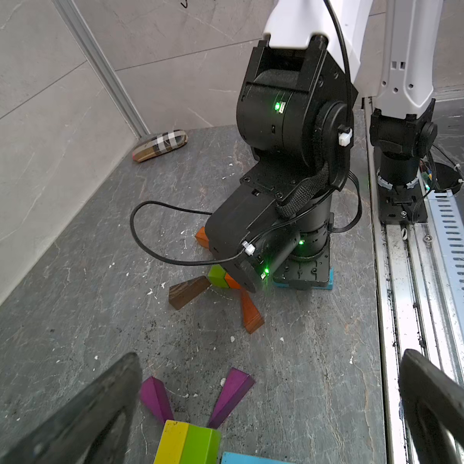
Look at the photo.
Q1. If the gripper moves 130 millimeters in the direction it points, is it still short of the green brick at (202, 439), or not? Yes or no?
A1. No.

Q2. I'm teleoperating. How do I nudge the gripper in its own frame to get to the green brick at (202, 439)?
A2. It's 73 millimeters left, 231 millimeters down and 86 millimeters forward in the gripper's frame.

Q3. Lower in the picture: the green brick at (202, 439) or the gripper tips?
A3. In the picture, the green brick at (202, 439) appears lower than the gripper tips.

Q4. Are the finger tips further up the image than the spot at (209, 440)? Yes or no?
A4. Yes.

